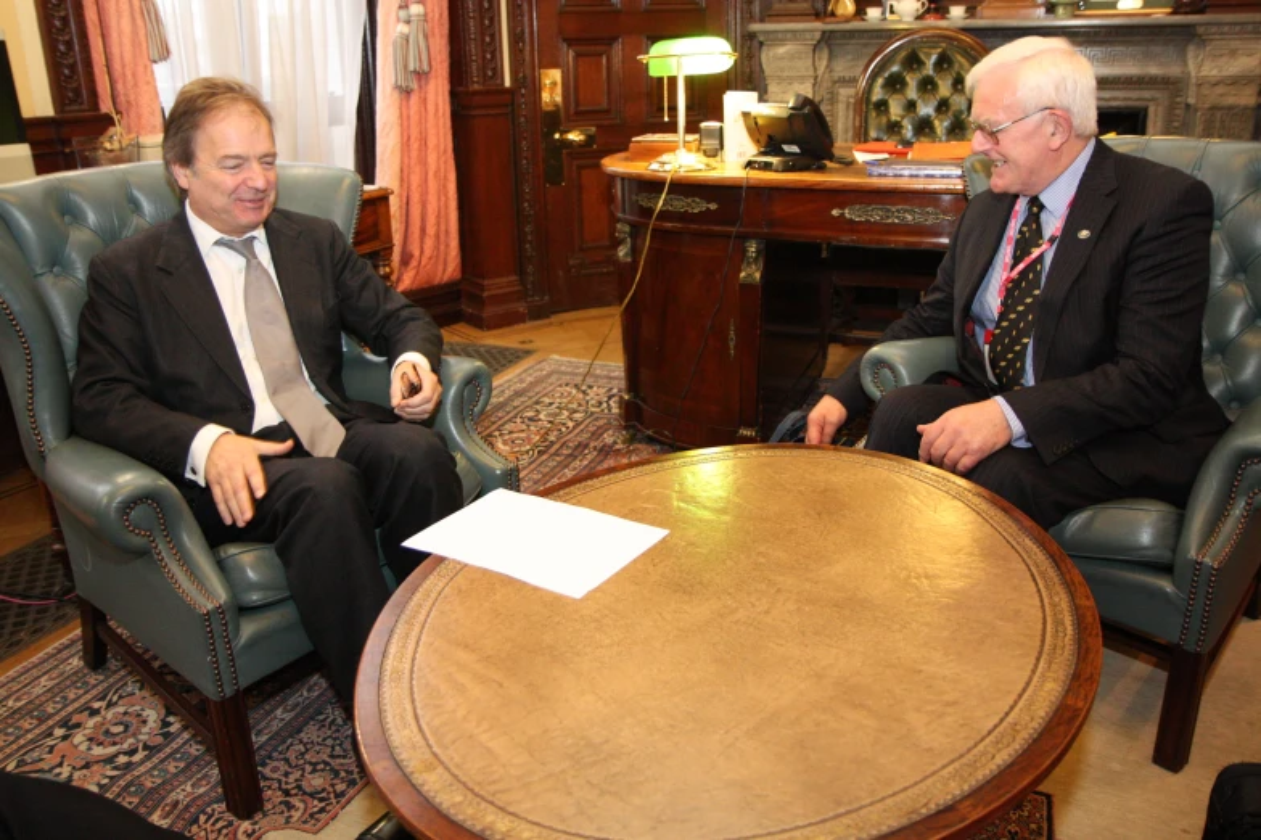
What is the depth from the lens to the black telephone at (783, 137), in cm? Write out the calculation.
Edges: (747, 133), (832, 134)
Physical size parallel to the image plane ≈ 23.9 cm
Apparent size = √((832 - 747)² + (134 - 133)²) = 85 px
Focal length ≈ 1020 px
Distance from the camera = focal length × physical size / apparent size = 1020 × 23.9 / 85 = 286.8 cm
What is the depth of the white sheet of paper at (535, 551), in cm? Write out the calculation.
Edges: (404, 546), (667, 531)
Physical size parallel to the image plane ≈ 37.5 cm
Apparent size = √((667 - 404)² + (546 - 531)²) = 263 px
Distance from the camera = focal length × physical size / apparent size = 1020 × 37.5 / 263 = 145.4 cm
